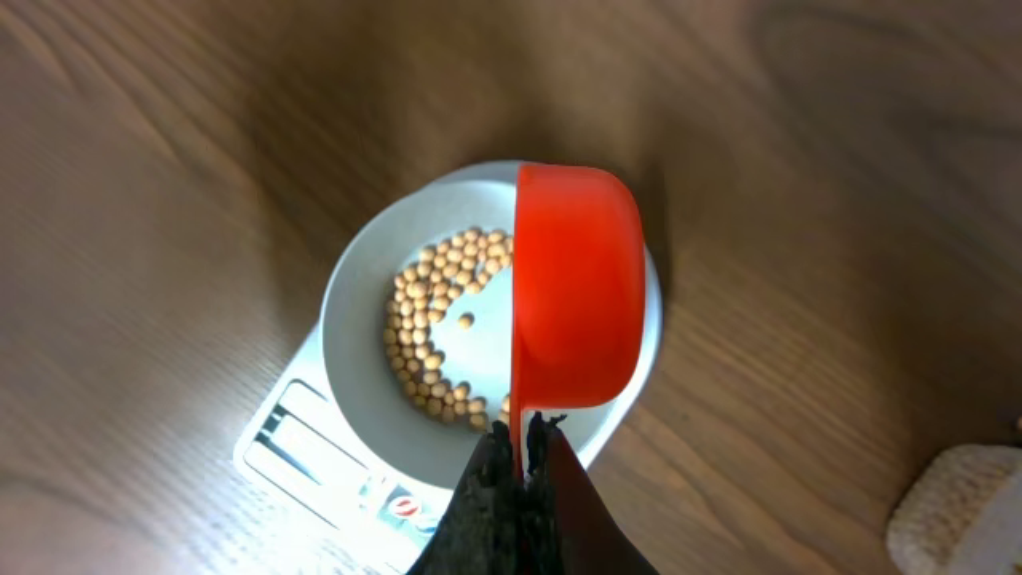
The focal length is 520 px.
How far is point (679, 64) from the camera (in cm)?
28.6
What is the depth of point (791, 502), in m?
0.28
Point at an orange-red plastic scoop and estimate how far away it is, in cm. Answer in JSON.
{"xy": [580, 262], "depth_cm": 9.8}
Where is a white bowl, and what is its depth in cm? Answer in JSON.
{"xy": [423, 448], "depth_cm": 21.7}
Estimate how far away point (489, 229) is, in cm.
23.8
